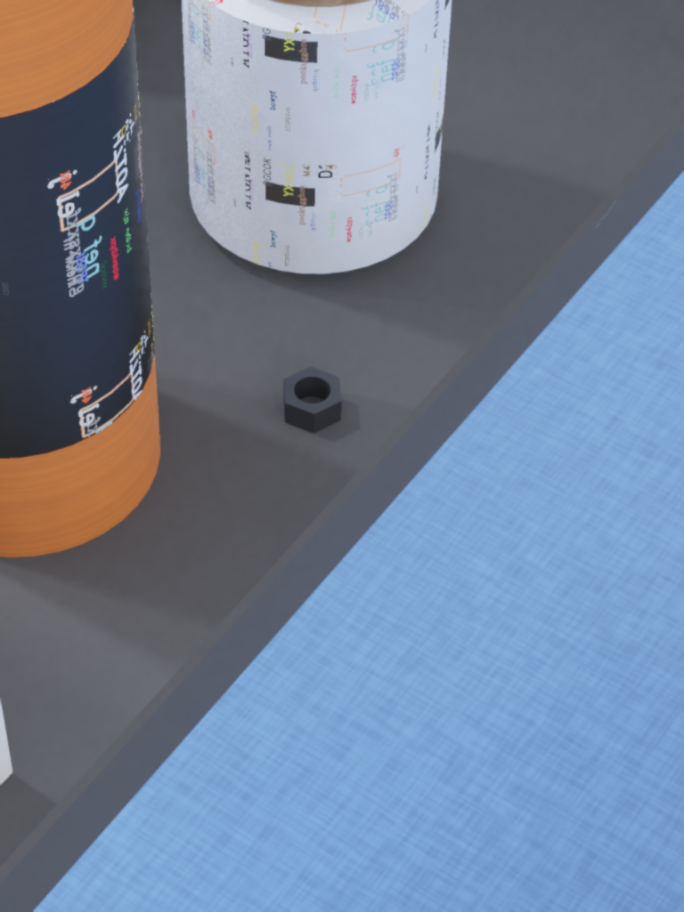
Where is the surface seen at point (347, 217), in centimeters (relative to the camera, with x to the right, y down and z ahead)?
(0.2, -7.0, 62.5)

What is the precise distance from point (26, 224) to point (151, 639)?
0.12 m

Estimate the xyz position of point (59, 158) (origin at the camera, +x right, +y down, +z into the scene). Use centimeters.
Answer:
(-6.3, -6.7, 47.8)

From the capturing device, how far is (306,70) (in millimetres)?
583

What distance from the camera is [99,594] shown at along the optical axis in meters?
0.57

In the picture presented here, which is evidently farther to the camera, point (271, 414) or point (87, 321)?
point (271, 414)

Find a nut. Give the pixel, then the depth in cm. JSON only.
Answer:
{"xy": [312, 387], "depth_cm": 61.2}

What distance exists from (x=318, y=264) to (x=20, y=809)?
198 mm

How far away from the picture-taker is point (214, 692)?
57.3 cm

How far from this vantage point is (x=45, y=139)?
18.59 inches

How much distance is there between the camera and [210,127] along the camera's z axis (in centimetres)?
61.7

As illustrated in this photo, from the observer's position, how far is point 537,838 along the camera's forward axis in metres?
1.29

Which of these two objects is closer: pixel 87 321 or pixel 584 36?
pixel 87 321

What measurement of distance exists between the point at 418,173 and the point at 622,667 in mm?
797

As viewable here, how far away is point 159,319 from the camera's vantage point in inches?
24.98

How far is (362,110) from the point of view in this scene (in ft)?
1.96

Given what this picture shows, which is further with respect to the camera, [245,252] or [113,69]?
[245,252]

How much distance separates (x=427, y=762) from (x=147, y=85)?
706 millimetres
